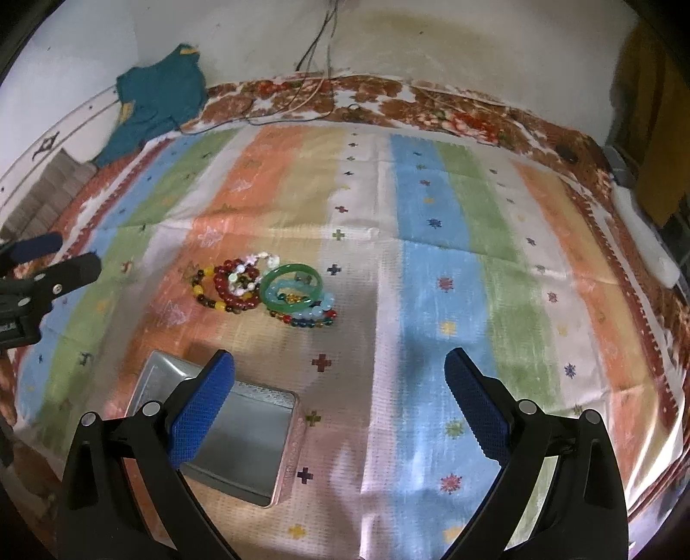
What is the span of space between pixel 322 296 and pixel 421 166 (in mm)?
358

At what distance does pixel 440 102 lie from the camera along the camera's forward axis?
2.175 feet

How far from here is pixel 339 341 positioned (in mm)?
268

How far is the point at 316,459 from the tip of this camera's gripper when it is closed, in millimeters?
136

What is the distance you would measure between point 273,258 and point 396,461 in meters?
0.27

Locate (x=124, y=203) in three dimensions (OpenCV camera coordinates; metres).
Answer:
(-0.470, -0.167, 0.406)

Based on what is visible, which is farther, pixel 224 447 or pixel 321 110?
pixel 321 110

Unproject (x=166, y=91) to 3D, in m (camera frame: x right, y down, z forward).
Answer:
(-0.651, -0.699, 0.613)

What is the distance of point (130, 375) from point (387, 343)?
0.29m

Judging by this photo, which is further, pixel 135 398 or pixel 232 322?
pixel 232 322

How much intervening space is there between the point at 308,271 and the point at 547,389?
1.082 ft

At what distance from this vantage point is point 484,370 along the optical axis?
249 mm

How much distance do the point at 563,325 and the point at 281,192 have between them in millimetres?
484

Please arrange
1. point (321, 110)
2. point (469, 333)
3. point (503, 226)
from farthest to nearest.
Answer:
point (321, 110)
point (503, 226)
point (469, 333)

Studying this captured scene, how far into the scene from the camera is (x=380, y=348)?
0.26m

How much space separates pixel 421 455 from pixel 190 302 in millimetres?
302

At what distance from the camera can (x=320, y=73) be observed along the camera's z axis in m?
0.74

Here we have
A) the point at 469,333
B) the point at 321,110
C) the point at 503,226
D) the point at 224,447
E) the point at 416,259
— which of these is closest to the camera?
the point at 224,447

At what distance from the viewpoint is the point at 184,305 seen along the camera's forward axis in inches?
11.04

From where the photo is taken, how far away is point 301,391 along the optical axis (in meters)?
0.24

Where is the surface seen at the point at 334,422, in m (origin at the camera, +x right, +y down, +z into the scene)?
(-0.009, 0.127, 0.215)

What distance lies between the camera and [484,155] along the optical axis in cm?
54.9

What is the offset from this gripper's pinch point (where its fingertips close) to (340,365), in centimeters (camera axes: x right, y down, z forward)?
(-0.5, 4.6, 12.2)

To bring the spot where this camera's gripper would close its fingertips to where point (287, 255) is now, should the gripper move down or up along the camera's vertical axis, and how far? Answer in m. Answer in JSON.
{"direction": "up", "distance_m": 0.070}

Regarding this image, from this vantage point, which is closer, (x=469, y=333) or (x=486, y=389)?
(x=486, y=389)

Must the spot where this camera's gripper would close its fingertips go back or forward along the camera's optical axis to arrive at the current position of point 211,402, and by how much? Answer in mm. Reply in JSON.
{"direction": "back", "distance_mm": 45}

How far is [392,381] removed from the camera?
240 mm
